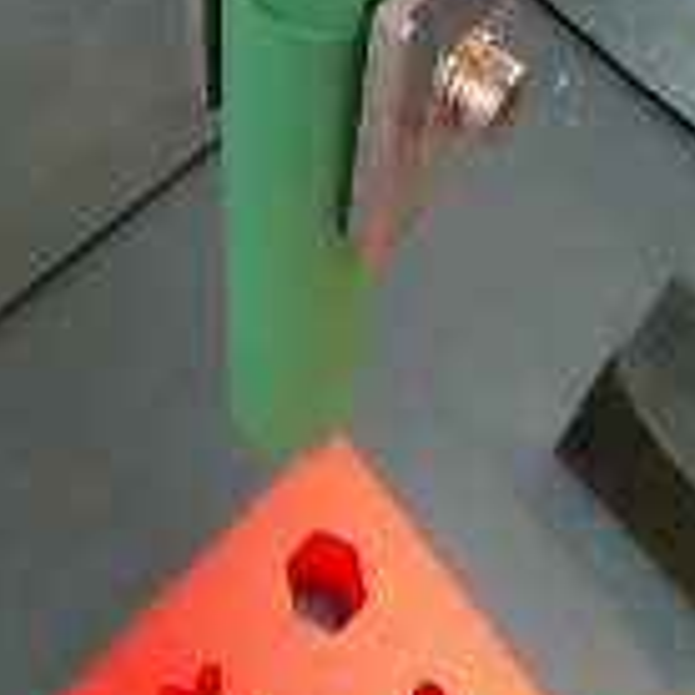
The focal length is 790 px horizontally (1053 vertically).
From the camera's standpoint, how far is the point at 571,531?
436 mm

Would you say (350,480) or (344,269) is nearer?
(344,269)

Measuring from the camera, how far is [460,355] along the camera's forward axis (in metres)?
0.471

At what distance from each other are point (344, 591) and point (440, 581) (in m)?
0.046

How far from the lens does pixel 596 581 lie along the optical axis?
1.399 feet

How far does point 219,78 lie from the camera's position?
0.149 metres

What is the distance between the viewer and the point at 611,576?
429 millimetres

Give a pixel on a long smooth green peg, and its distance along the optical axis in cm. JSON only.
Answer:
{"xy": [299, 173], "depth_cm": 13.8}

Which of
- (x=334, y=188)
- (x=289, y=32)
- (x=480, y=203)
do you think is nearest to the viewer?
(x=289, y=32)

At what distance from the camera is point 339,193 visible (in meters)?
0.144

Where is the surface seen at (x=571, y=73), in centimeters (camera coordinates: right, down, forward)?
(16.3, -15.2, 59.1)

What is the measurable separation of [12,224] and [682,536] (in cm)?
37.2

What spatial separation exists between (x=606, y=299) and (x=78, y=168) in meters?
0.326

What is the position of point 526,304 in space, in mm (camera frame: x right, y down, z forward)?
(107, -20, 494)

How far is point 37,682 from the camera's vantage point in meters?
0.357

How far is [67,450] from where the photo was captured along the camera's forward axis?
404 millimetres

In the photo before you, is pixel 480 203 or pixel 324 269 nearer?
pixel 324 269

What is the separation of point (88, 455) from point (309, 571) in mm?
126
